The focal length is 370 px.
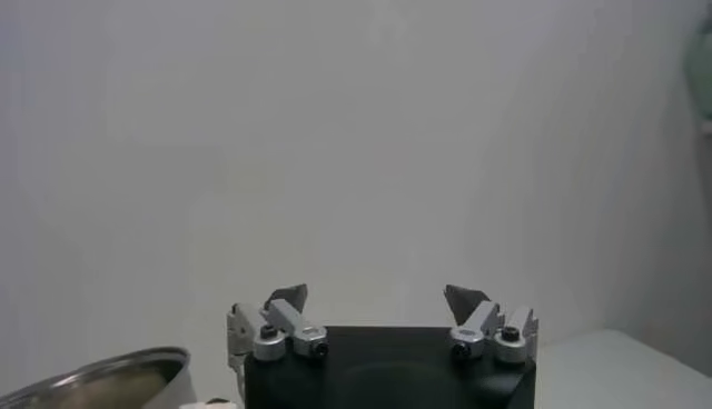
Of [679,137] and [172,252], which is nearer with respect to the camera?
[172,252]

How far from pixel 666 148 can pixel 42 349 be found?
1021mm

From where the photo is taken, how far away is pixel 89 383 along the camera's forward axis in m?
0.387

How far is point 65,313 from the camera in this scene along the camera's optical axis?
53.1 cm

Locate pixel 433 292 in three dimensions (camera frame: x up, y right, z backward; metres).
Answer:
(-0.141, 0.119, -0.592)

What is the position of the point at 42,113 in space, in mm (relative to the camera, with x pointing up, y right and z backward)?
(123, -425, -484)

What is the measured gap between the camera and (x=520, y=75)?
23.04 inches

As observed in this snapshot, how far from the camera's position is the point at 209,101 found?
1.718ft

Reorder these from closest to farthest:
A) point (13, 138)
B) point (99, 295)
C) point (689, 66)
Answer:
point (13, 138) < point (99, 295) < point (689, 66)

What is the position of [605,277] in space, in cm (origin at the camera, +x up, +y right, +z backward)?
(-11.7, 40.4, -59.5)

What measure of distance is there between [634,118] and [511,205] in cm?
24.8

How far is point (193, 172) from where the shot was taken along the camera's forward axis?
20.89 inches

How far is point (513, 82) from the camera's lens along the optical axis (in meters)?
0.585

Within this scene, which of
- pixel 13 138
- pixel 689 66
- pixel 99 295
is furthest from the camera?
pixel 689 66

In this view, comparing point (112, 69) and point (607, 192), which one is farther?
point (607, 192)

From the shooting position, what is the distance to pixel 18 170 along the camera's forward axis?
0.504 meters

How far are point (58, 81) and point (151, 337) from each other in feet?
1.220

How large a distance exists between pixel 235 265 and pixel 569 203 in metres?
0.539

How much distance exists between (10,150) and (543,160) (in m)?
0.762

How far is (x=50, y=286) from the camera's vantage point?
52.8 centimetres

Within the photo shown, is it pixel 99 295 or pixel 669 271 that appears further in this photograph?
pixel 669 271

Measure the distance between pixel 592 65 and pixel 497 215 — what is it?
0.290m

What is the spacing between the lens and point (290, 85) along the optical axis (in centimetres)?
53.7
